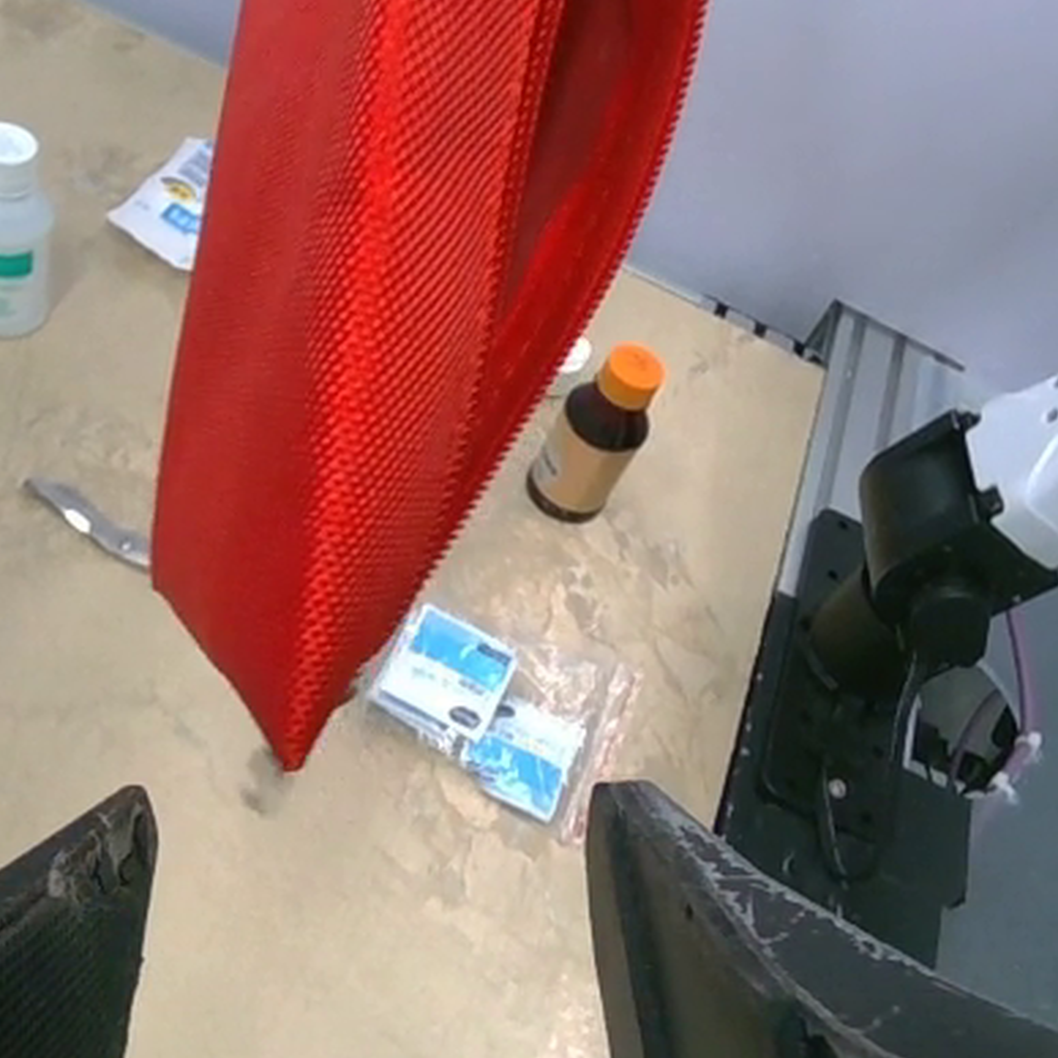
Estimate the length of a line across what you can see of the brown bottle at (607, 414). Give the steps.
Real span ≈ 10.0 cm
Edge pixels: (557, 516), (641, 347)
Apparent span = √((641 − 557)² + (516 − 347)²) = 189 px
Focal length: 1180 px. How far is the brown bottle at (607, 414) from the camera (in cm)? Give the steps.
Depth = focal length × real span ÷ apparent span = 1180 × 10.0 ÷ 189 = 62.4 cm
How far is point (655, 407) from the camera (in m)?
0.698
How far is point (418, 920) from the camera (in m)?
0.482
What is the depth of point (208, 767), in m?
0.492
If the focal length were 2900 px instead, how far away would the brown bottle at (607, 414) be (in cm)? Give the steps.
Depth = focal length × real span ÷ apparent span = 2900 × 10.0 ÷ 189 = 153.4 cm
